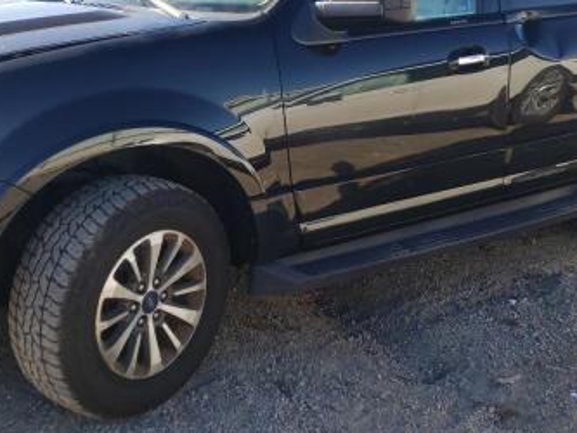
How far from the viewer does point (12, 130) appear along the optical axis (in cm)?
276

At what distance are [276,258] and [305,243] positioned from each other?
15 cm

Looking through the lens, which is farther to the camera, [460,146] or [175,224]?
[460,146]

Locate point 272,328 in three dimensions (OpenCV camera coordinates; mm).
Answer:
(-70, 492, 3977)

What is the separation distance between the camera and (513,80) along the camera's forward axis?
4055 millimetres

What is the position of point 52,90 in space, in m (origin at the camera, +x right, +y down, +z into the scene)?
(-0.76, -0.40, 2.84)

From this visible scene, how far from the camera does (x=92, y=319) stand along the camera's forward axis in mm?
2940

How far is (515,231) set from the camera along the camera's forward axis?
4185 mm

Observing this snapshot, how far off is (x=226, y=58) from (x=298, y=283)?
0.89 metres

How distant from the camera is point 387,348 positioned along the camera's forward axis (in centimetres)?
380

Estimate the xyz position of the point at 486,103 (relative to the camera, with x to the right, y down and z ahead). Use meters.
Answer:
(0.87, -0.50, 3.97)

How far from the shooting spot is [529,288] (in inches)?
174

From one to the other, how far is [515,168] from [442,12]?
853 millimetres

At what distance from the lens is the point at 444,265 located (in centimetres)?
470

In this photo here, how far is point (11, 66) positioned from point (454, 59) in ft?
6.18

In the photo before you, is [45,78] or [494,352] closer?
[45,78]

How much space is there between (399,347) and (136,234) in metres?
1.37

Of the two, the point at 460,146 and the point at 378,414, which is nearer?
the point at 378,414

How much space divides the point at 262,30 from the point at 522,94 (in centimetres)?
143

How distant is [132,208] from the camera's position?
297 cm

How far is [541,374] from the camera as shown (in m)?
3.62
